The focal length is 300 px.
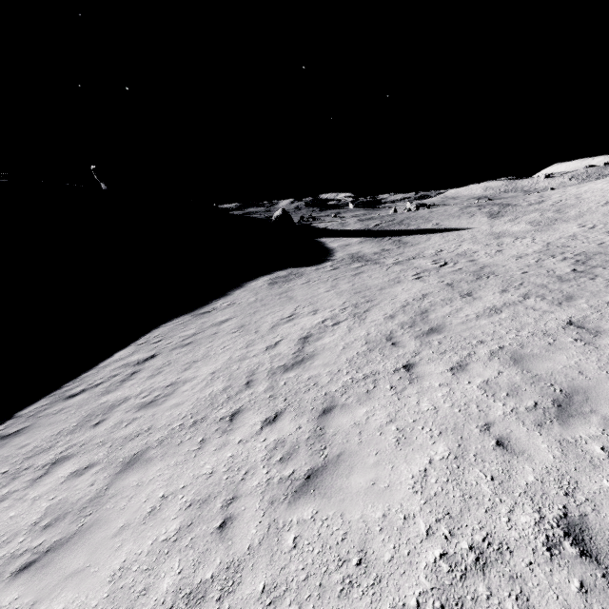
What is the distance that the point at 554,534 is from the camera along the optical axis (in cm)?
318

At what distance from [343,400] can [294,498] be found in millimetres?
2386

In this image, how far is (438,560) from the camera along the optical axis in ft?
10.6

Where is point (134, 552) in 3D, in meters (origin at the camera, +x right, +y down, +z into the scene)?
(-2.40, 3.50, 4.30)

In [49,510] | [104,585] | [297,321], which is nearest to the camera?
[104,585]

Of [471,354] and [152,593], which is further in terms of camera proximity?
[471,354]

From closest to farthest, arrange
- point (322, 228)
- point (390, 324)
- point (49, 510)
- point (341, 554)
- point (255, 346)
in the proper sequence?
point (341, 554) < point (49, 510) < point (390, 324) < point (255, 346) < point (322, 228)

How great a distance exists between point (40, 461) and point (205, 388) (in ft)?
12.8

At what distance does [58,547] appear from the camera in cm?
471

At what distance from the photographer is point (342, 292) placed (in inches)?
599

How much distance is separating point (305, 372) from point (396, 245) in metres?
25.4

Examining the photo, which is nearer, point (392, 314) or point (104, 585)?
point (104, 585)

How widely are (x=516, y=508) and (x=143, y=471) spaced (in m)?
6.15

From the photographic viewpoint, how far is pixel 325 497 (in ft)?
14.3

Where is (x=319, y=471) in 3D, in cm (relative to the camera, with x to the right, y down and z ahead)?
(23, 266, 485)

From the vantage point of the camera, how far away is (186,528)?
446 centimetres

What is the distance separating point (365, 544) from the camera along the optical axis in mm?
3602

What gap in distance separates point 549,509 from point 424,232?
34.5 meters

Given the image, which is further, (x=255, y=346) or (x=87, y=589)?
(x=255, y=346)

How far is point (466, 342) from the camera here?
766cm

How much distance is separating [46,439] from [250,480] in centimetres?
665

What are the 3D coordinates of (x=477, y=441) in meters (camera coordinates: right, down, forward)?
(2.60, 2.05, 4.58)

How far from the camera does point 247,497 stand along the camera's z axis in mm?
4727
